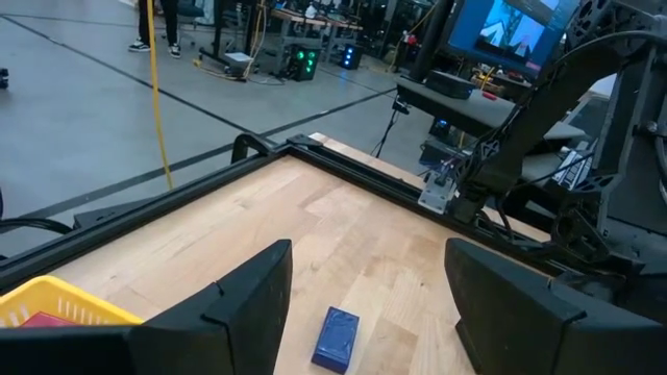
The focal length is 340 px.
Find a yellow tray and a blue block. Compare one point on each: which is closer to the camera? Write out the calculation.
Yellow tray: at (47, 296), depth ~ 25.4 cm
Blue block: at (331, 354), depth ~ 31.4 cm
Depths: 25.4 < 31.4
Answer: yellow tray
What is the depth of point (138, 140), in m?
2.191
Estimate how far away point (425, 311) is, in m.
0.417
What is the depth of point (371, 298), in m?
0.412
